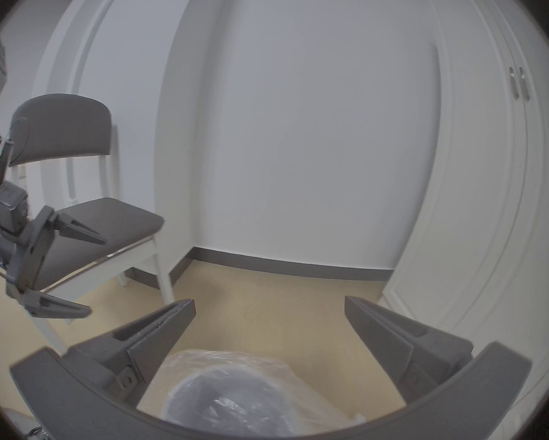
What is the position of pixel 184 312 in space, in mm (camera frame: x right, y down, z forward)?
(-48, 50, 72)

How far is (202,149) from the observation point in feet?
2.26

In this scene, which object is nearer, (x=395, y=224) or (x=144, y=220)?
(x=144, y=220)

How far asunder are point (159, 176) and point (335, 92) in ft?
2.64

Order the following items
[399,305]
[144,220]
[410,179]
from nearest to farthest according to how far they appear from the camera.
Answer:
[144,220]
[399,305]
[410,179]

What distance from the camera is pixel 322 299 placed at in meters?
0.77

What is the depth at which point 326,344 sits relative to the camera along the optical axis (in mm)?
531

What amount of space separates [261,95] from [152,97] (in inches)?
17.28

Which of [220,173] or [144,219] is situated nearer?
[144,219]

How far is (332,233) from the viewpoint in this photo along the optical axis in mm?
830

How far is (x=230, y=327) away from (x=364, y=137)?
39.41 inches

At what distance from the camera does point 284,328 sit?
0.59 metres

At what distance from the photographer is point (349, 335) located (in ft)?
1.87

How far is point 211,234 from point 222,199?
21.0 cm

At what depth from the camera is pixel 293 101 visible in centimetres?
61.4

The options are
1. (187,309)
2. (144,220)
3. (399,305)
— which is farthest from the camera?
(399,305)

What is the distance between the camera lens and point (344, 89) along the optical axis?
58.2cm

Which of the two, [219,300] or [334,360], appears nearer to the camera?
[334,360]

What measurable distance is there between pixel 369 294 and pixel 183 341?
0.96m

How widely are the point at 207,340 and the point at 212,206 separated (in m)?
0.59

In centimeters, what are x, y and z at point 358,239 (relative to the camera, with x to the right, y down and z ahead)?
(46.3, 10.9, 84.3)

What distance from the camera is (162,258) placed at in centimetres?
38.6

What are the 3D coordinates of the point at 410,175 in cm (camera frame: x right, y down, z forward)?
(73.1, -23.7, 70.7)
